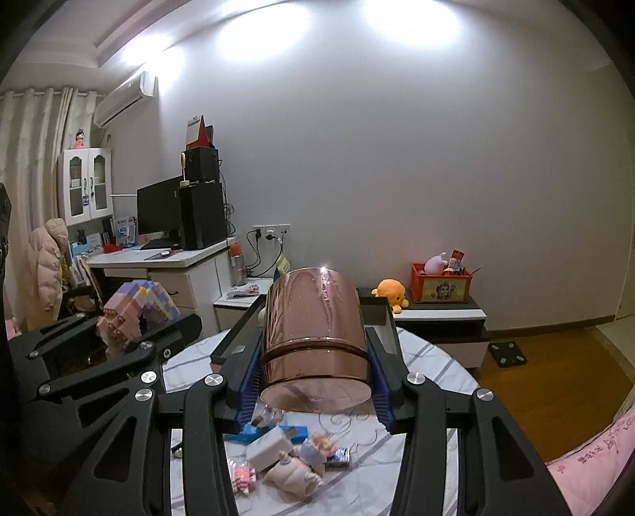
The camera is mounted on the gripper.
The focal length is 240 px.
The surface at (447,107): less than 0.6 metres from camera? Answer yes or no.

no

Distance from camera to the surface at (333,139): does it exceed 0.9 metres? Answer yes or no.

yes

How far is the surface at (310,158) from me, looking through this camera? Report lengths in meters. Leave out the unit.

1.30

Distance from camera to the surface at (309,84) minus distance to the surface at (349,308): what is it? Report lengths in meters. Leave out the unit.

1.05

